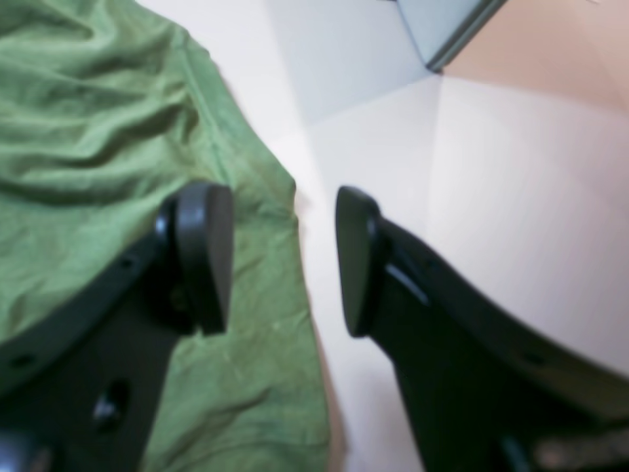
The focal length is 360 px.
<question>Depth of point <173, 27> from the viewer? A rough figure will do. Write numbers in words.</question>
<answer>Eleven inches.</answer>
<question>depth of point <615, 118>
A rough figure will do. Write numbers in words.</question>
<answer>Twenty-one inches.</answer>
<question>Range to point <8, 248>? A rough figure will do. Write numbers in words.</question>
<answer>Seven inches.</answer>
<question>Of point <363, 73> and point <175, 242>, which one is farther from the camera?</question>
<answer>Point <363, 73>.</answer>
